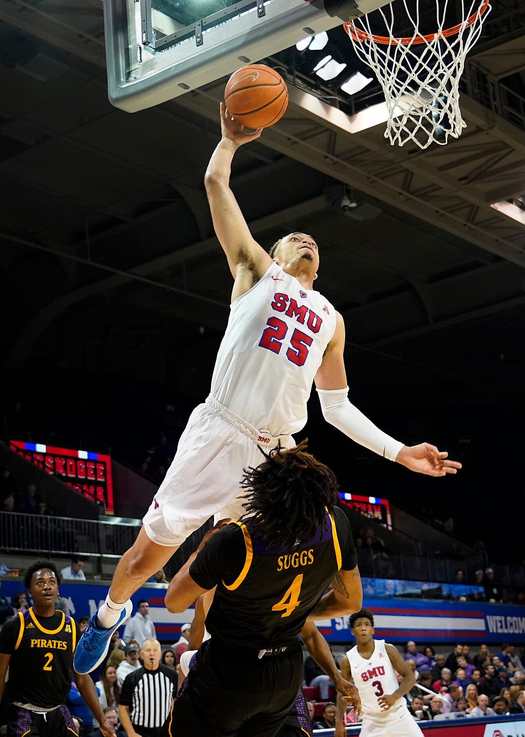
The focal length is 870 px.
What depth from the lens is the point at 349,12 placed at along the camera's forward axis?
451cm

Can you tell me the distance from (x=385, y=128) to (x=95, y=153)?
5014mm

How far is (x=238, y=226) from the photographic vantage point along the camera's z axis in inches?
160

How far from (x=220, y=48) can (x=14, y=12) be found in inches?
240

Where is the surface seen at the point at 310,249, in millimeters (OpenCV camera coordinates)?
(242, -599, 4359)

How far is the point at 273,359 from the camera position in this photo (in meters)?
3.92

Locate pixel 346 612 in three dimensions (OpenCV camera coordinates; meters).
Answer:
(0.38, 1.11, 3.93)

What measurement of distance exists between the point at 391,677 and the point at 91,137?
9525 millimetres

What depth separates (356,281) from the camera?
19328 millimetres

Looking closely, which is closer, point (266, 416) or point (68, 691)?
point (266, 416)

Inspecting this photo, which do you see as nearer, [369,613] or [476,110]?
[369,613]

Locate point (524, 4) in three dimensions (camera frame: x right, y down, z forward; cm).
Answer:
(340, -474, 1127)

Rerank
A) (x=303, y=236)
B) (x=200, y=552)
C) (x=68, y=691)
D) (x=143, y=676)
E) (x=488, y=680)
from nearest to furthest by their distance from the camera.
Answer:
(x=200, y=552) < (x=303, y=236) < (x=68, y=691) < (x=143, y=676) < (x=488, y=680)

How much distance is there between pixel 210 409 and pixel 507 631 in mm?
19311

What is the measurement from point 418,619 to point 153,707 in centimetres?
1239

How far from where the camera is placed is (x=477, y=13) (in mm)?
6359

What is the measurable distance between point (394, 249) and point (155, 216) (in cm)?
496

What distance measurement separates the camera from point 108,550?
1570cm

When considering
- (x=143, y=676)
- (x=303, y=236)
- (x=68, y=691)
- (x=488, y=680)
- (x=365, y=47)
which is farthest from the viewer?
(x=488, y=680)

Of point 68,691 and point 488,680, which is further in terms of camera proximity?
point 488,680

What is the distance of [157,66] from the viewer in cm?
507

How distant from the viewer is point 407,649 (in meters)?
17.1

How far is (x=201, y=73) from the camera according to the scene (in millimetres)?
4926
